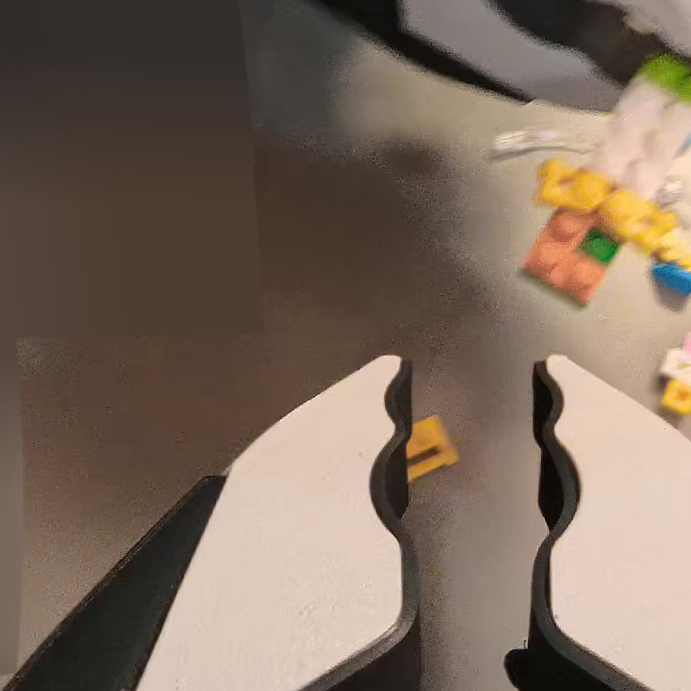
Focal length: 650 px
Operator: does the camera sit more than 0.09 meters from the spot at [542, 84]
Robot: yep
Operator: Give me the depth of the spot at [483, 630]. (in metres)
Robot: 0.156
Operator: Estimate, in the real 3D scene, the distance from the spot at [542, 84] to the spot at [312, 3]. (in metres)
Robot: 0.115
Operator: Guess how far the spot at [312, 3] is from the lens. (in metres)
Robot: 0.248
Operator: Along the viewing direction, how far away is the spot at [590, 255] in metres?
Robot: 0.125
